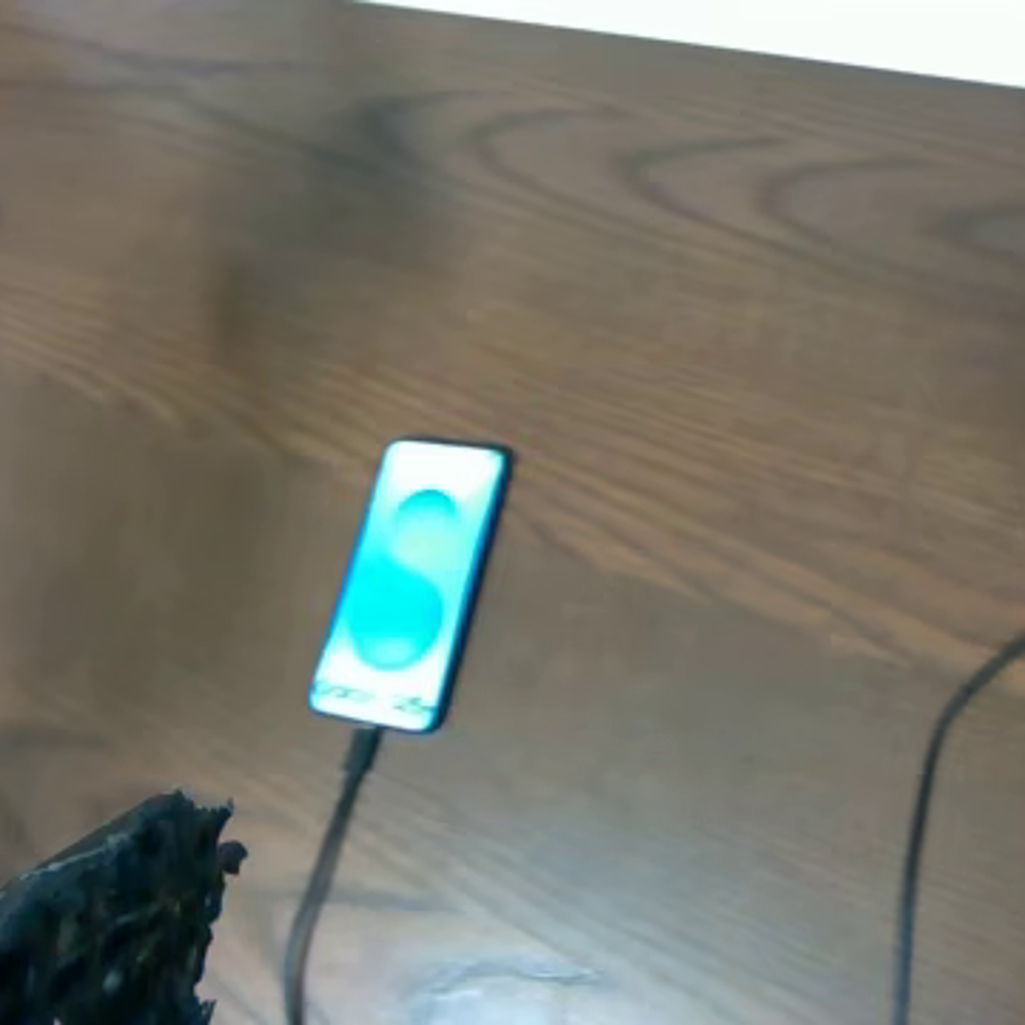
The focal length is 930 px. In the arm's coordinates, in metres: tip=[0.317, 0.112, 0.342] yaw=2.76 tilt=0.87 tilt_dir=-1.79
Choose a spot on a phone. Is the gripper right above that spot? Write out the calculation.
Phone: at (385, 667)
Going straight down, the gripper lands at: (787, 908)
Gap right in the picture ≈ -0.199 m
Gap up in the picture ≈ 0.112 m
Picture right, in the arm's axes = (cos(yaw), sin(yaw)) = (cos(2.76), sin(2.76)) = (-0.928, 0.372)
Picture up, in the arm's axes = (-sin(yaw), cos(yaw)) = (-0.372, -0.928)
Move = gap right * picture right + gap up * picture up = -0.199 * (-0.928, 0.372) + 0.112 * (-0.372, -0.928) = (0.143, -0.178) m
New position = tip + move = (0.317, 0.112) + (0.143, -0.178) = (0.460, -0.066) m
Length of the move = sqrt(0.143^2 + (-0.178)^2) = 0.228 m
Lined up (within 0.02 m)? 0.228 >= 0.02, so no
